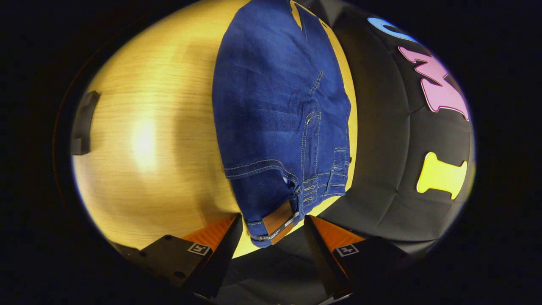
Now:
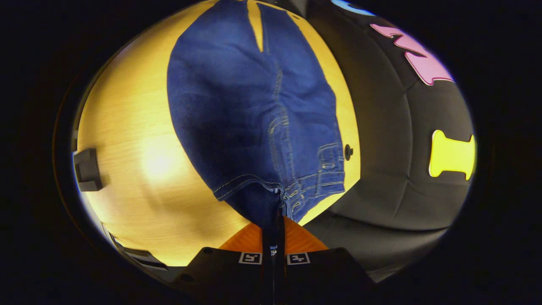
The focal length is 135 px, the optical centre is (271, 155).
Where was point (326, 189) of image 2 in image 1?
[333, 189]
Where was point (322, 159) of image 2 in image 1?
[334, 160]
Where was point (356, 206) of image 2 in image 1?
[342, 211]
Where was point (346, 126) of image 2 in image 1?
[350, 135]
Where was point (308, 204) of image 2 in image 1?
[316, 201]
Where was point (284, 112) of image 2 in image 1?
[319, 108]
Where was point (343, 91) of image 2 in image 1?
[352, 103]
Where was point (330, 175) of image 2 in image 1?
[337, 176]
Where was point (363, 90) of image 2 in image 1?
[369, 106]
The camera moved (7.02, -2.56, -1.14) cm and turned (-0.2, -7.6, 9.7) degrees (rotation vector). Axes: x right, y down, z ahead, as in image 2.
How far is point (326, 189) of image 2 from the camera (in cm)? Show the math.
Same point in image 1: (333, 189)
Lens distortion: too large to triangulate
Estimated depth ≈ 27.3 cm
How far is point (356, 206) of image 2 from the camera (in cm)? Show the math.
Same point in image 1: (342, 211)
Lens distortion: too large to triangulate
Estimated depth ≈ 52.4 cm
